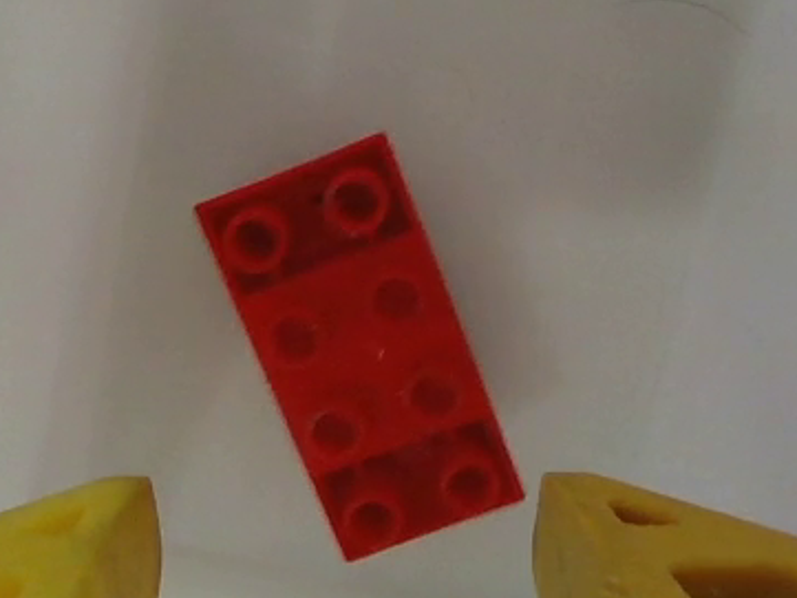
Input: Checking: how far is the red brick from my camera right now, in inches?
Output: Approx. 5.3 inches.
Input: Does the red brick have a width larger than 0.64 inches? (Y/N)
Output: Y.
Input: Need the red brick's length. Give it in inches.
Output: Approx. 2.4 inches.
